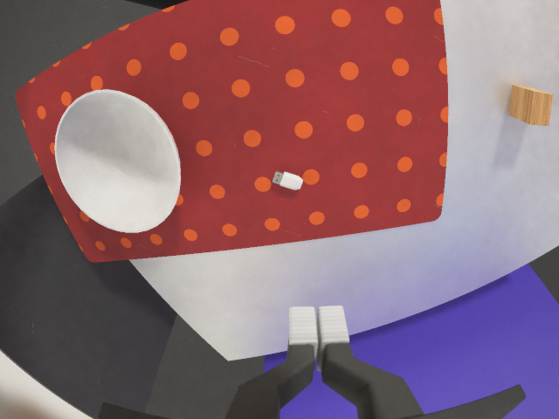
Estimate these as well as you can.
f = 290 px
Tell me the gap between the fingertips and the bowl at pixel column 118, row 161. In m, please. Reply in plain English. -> 0.317 meters, roughly.
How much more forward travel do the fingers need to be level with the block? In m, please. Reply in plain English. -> It's 0.186 meters.
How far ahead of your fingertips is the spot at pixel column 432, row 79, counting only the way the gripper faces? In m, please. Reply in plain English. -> Roughly 0.223 meters.
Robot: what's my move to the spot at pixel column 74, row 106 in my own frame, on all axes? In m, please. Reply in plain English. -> It needs 0.232 meters to the left, 0.076 meters up and 0.177 meters forward.
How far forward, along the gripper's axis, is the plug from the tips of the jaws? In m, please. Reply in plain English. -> 0.222 meters or so.
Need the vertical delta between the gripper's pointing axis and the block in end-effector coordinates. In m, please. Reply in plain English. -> That's 0.090 meters up, gripper frame.
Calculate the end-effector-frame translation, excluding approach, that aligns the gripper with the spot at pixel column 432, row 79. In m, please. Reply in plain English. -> About 0.147 meters to the right and 0.094 meters up.
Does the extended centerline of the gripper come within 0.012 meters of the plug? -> no
